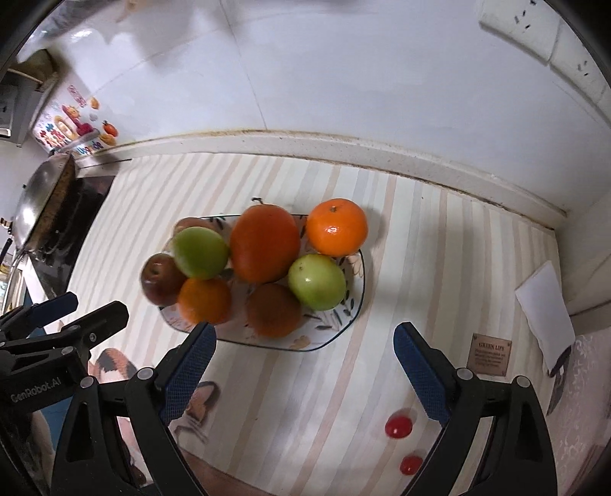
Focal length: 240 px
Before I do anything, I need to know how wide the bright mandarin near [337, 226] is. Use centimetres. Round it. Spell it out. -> Six centimetres.
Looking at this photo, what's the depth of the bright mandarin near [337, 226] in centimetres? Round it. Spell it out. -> Twenty-two centimetres.
